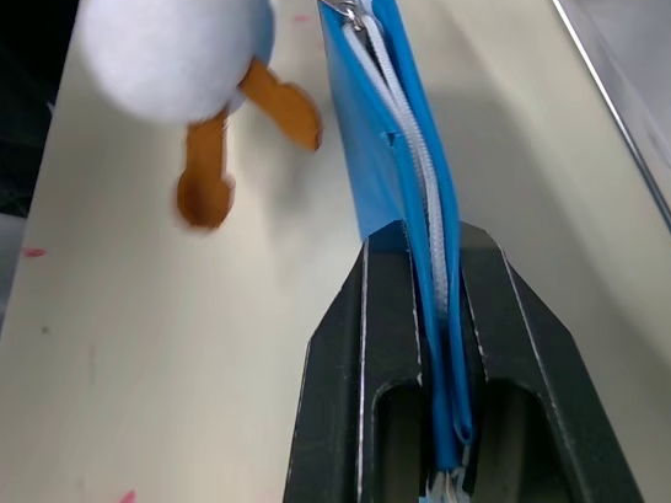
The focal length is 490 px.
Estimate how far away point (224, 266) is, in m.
0.170
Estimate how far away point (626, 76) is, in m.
0.205
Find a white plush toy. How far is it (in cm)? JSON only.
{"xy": [177, 16], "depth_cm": 11.9}
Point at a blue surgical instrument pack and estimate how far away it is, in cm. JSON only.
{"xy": [381, 122], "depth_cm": 9.2}
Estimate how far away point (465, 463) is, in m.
0.063
